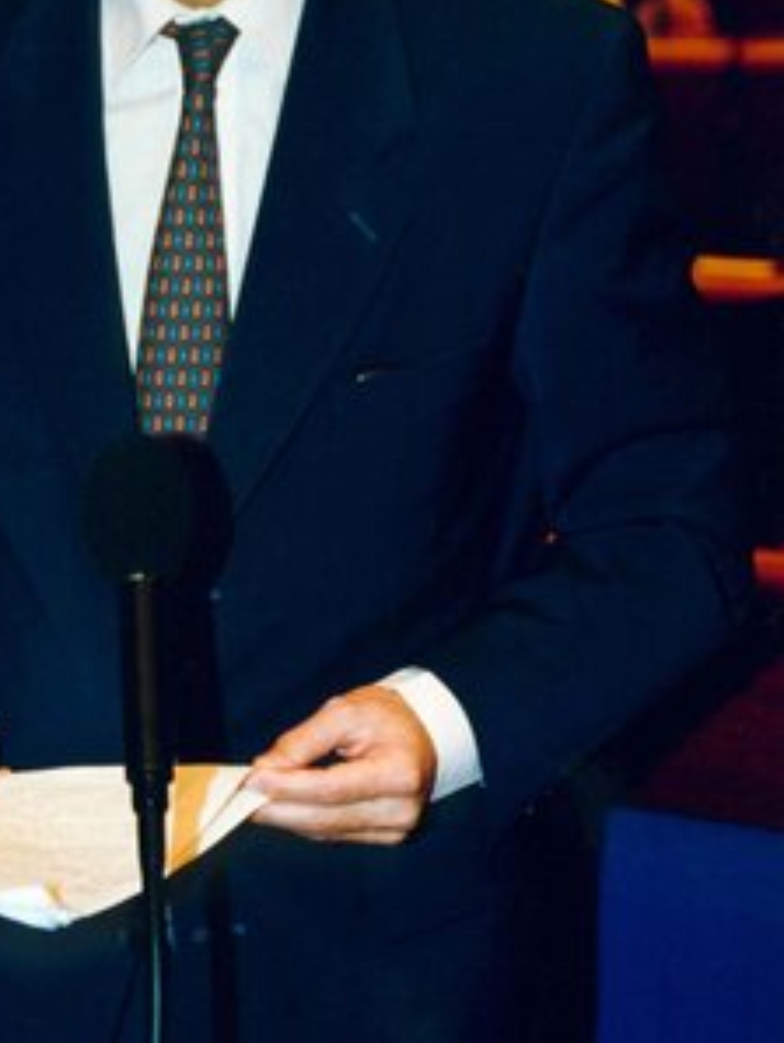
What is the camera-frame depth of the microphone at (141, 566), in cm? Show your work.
Edges: (148, 435), (138, 816)
Actual span across the view: about 16.3 cm
Apparent span = sqrt((148 - 138)^2 + (816 - 435)^2) = 381 px
Focal length: about 2230 px
Depth = focal length * actual span / apparent span = 2230 * 16.3 / 381 = 95.4 cm
